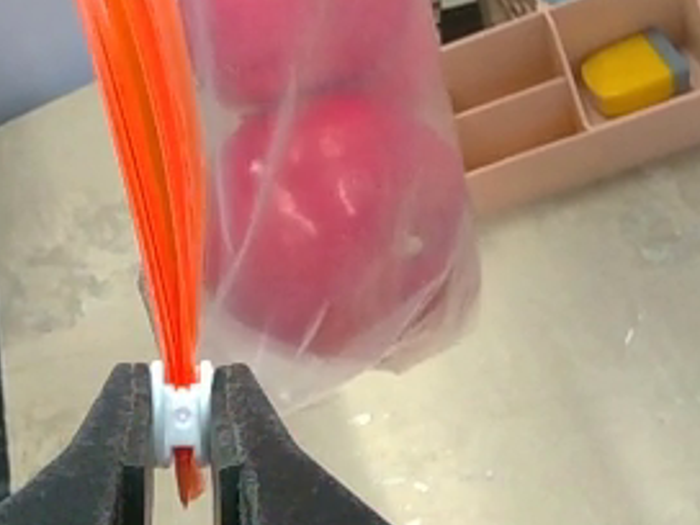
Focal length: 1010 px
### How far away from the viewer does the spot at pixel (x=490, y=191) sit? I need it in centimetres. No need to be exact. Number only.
64

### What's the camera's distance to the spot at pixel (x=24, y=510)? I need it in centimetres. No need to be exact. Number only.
9

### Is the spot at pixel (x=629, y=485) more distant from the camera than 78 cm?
No

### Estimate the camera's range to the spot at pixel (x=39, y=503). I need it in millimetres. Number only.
89

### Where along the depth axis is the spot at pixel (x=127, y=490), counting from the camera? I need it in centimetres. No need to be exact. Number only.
10

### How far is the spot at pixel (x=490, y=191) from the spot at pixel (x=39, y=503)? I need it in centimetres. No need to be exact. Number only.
56

